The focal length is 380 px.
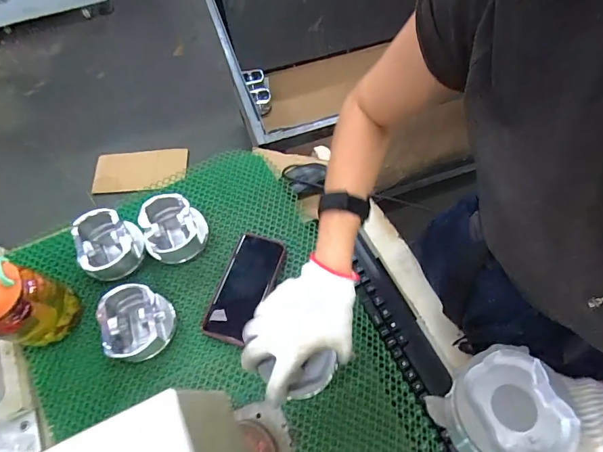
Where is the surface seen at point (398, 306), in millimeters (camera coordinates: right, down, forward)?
(170, 142, 652)

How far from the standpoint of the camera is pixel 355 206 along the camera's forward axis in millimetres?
424

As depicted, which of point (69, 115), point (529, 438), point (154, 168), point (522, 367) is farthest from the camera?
point (69, 115)

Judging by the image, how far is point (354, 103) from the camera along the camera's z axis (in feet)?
1.397

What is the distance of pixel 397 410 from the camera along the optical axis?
0.503 m

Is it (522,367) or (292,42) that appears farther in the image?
(292,42)

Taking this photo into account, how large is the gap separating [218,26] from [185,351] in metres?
0.865

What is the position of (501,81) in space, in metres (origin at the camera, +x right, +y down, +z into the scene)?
(0.131, -0.095, 0.241)

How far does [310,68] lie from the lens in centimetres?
163.9

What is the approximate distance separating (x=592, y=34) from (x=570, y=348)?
0.926 ft

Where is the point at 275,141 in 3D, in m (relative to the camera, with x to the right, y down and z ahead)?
(-0.057, -0.186, 0.830)

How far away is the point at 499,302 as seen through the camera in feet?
1.376

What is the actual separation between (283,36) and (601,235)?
5.097 ft

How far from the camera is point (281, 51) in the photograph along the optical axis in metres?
1.633

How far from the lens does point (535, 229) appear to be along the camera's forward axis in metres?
0.266

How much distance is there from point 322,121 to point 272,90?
76.7 centimetres

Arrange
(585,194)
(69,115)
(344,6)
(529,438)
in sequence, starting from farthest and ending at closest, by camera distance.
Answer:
(69,115)
(344,6)
(529,438)
(585,194)

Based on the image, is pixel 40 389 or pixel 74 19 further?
pixel 74 19

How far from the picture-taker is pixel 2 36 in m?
2.029

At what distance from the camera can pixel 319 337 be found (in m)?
0.417

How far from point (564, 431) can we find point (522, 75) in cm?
27.2

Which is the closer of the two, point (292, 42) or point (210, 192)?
point (210, 192)

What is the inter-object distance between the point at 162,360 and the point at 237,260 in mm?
175
